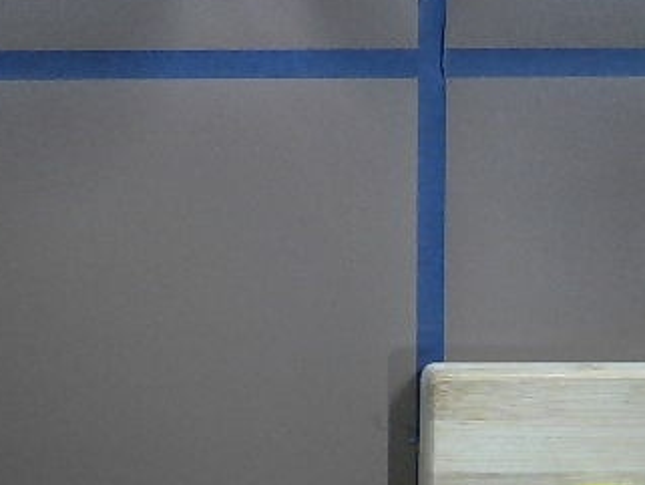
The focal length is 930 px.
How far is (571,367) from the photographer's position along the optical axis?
0.33m

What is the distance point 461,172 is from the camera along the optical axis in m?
0.33

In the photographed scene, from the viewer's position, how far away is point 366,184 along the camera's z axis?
0.33m

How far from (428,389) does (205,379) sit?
0.259ft

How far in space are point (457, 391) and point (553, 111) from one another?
10.4 cm

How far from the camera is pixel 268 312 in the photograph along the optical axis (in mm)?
331

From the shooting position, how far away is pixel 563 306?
337 millimetres

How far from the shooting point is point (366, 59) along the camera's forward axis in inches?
12.97

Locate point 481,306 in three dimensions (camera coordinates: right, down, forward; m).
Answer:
(0.057, 0.023, 0.335)

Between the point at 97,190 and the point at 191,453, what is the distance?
3.91 inches

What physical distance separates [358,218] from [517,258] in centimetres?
5.8

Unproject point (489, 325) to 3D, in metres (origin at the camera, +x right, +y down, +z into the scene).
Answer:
(0.060, 0.030, 0.336)

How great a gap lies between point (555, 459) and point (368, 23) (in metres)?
0.16

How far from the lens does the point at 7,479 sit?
0.33m

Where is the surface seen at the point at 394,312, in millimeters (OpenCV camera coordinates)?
(26, 25, 333)

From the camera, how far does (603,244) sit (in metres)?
0.34

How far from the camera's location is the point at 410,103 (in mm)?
331

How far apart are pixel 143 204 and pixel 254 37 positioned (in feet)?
0.23
